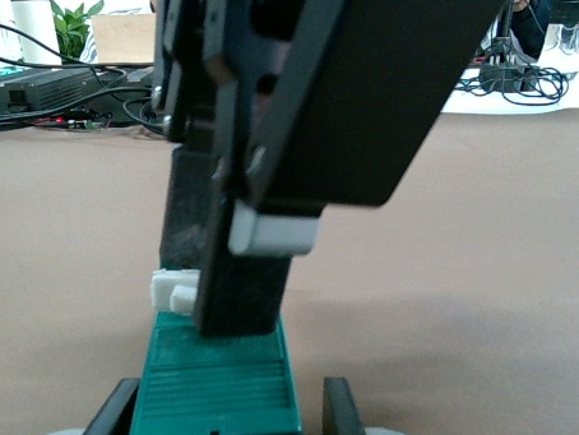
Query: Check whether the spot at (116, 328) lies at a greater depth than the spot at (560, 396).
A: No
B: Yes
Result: B
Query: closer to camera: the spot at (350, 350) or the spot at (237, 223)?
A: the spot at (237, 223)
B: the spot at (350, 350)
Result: A
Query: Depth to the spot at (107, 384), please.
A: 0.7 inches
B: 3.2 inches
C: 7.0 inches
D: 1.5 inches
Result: C
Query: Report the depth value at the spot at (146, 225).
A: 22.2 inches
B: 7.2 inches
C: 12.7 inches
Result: C
